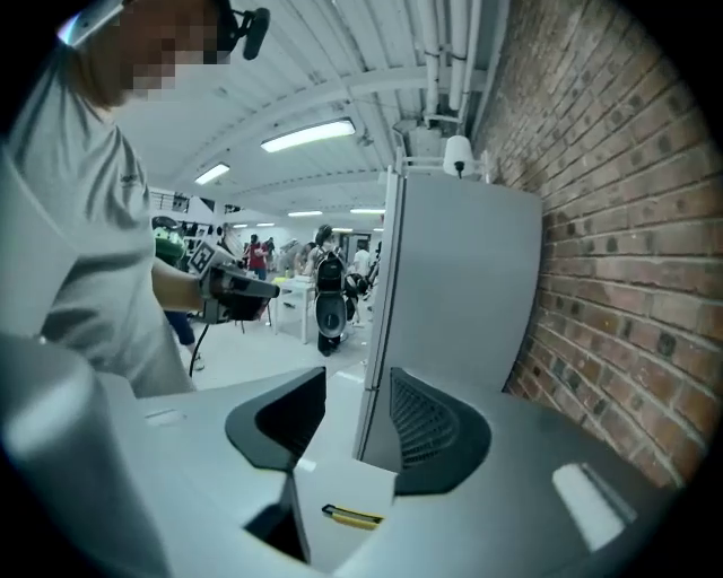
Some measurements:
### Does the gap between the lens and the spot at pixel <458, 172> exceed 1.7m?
No.

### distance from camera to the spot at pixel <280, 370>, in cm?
156.3cm.

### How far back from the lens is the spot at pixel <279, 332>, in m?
2.367m.

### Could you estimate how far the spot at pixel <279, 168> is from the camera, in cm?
278.2cm.

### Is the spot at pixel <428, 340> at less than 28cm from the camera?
No.

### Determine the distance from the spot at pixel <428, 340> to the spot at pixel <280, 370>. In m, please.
1.631m.

